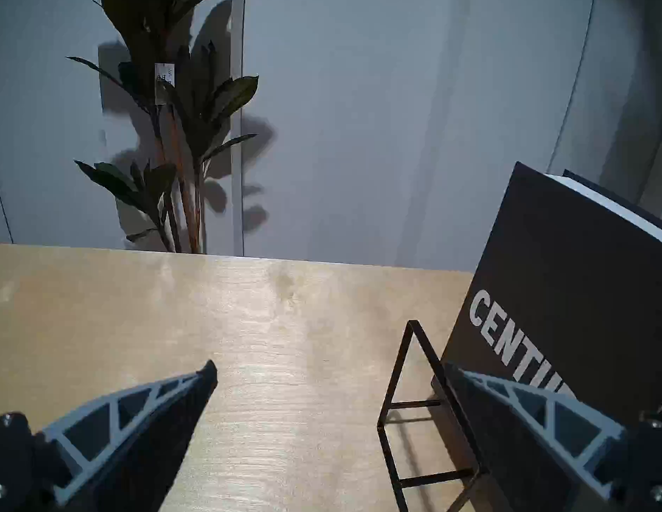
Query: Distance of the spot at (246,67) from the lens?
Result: 134 cm.
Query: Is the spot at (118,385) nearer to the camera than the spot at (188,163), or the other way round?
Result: The spot at (118,385).
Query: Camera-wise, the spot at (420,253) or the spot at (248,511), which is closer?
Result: The spot at (248,511).
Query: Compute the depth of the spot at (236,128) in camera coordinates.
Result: 140 cm.
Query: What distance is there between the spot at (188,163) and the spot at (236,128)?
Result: 26 cm.
